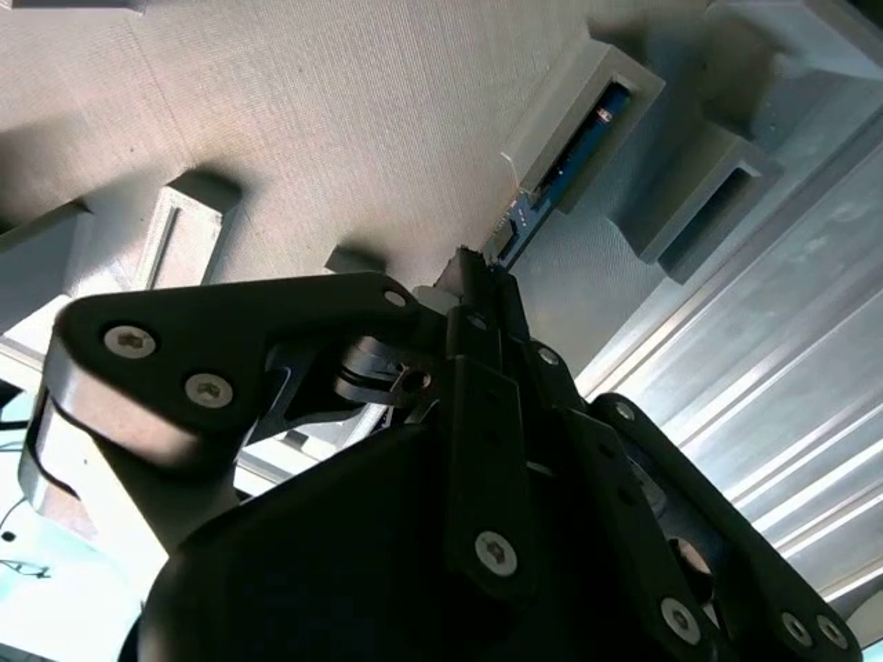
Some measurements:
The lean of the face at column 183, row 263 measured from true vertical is 87°.
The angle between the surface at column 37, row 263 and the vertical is 4°.
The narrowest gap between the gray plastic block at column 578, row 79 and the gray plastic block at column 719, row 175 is 2.0 cm.
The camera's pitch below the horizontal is 57°.
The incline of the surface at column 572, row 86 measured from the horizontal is 87°.
